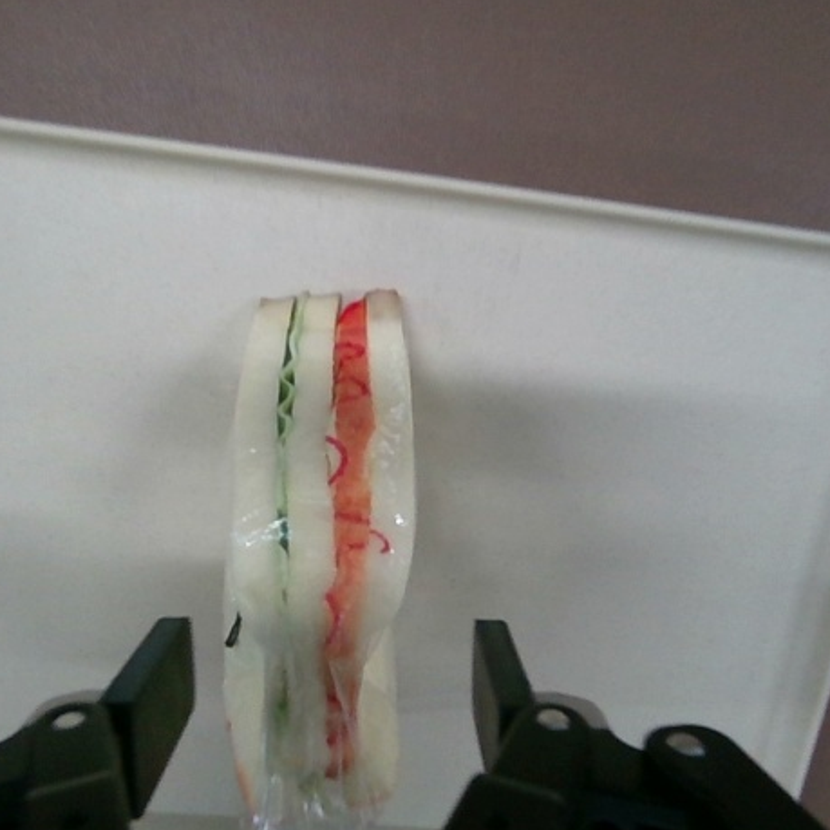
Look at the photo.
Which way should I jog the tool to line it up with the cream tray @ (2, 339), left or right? Confirmed: left.
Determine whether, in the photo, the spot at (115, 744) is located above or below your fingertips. In the photo, the spot at (115, 744) is below the fingertips.
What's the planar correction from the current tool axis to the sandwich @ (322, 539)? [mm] To line the gripper up with the sandwich @ (322, 539) in its own frame, it should move 4 mm to the left and 22 mm up.
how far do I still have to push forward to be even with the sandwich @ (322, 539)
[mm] The sandwich @ (322, 539): 12 mm.
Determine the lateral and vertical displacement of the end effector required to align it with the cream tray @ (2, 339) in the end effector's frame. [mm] Go 112 mm to the left and 68 mm up.
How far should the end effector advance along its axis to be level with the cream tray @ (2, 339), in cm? The cream tray @ (2, 339): 7.4 cm.
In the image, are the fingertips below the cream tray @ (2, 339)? Yes.
